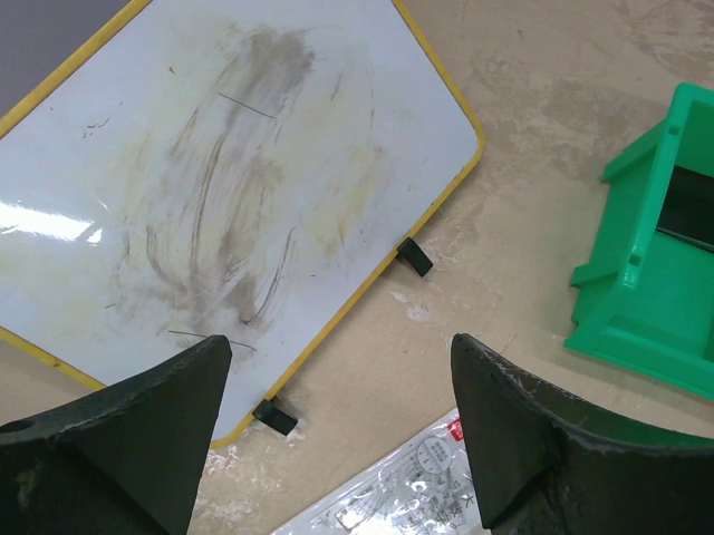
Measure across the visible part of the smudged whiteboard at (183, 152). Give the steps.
Physical span ~ 20.1 cm
Opposite edges: (84, 63), (349, 301)
Span in pixels = sqrt((349 - 84)**2 + (301 - 63)**2) = 356 px
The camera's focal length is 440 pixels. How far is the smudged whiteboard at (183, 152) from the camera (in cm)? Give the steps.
Distance from the camera = focal length * physical span / span in pixels = 440 * 20.1 / 356 = 24.8 cm
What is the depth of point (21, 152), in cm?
20.8
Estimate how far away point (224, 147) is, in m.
0.25
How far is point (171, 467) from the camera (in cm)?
10.0
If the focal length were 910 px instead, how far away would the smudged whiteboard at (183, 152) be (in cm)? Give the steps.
Distance from the camera = focal length * physical span / span in pixels = 910 * 20.1 / 356 = 51.4 cm
